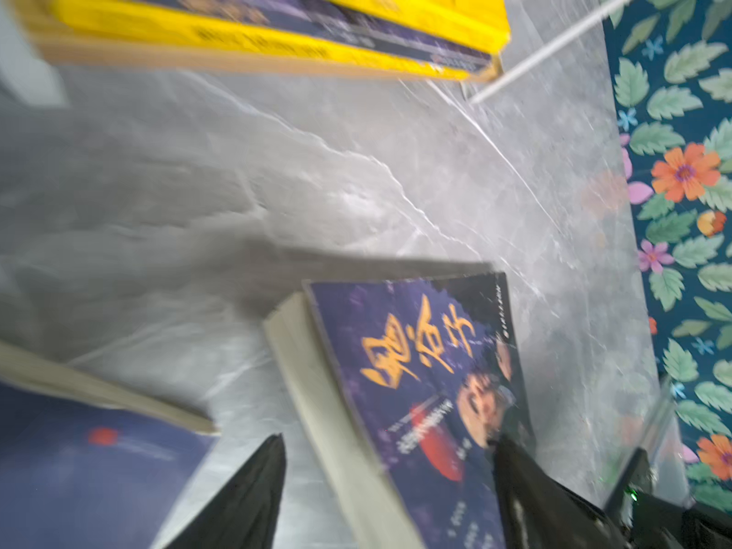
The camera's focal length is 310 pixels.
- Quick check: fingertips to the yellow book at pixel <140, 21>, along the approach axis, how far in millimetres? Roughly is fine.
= 71
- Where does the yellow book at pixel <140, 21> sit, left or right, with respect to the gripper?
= left
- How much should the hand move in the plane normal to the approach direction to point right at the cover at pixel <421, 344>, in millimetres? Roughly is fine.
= 18 to the right, then 22 down
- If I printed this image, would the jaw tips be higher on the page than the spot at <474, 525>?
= yes
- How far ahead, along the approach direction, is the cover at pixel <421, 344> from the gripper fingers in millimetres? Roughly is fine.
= 79
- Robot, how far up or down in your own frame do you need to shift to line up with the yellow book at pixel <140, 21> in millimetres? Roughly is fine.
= 115 up
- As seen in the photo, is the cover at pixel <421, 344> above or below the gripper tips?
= above
